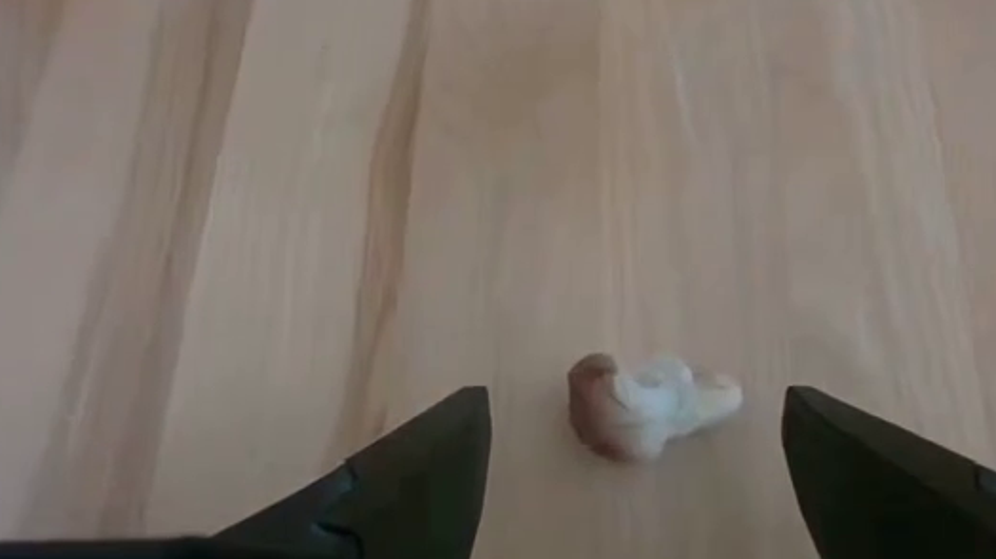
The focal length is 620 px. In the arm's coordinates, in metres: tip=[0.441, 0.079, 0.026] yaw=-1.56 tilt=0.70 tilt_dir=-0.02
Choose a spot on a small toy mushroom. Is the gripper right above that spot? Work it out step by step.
Small toy mushroom: at (641, 407)
Going straight down, the gripper lands at: (639, 419)
Error right in the image ≈ 0.000 m
Error up in the image ≈ 0.003 m
Image right, in the arm's axes = (cos(yaw), sin(yaw)) = (cos(-1.56), sin(-1.56)) = (0.011, -1.000)
Image up, in the arm's axes = (-sin(yaw), cos(yaw)) = (1.000, 0.011)
Move = error right · image right + error up · image up = 0.000 · (0.011, -1.000) + 0.003 · (1.000, 0.011) = (0.003, 0.000) m
New position = tip + move = (0.441, 0.079) + (0.003, 0.000) = (0.444, 0.079) m
Length of the move = √(0.003² + 0.000²) = 0.003 m
Lined up (within 0.02 m)? 0.003 < 0.02, so yes
